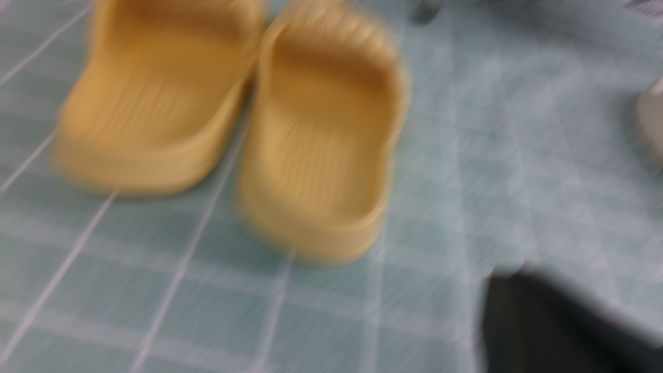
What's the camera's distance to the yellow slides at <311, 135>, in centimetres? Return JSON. {"estimate_cm": 29.2}
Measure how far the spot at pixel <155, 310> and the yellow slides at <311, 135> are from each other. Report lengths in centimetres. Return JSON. {"estimate_cm": 13.8}
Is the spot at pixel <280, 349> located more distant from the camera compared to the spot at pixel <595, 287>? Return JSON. {"estimate": false}
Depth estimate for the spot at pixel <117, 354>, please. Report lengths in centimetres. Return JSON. {"estimate_cm": 19.0}
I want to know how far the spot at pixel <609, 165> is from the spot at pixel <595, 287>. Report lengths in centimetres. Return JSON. {"estimate_cm": 14.0}
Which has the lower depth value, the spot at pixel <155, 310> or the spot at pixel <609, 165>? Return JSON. {"estimate": "spot at pixel <155, 310>"}
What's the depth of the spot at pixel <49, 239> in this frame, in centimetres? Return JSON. {"estimate_cm": 21.8}
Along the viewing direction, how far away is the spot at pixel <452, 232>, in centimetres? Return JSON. {"estimate_cm": 28.2}
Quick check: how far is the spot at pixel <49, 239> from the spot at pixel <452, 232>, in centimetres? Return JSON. {"estimate_cm": 21.3}
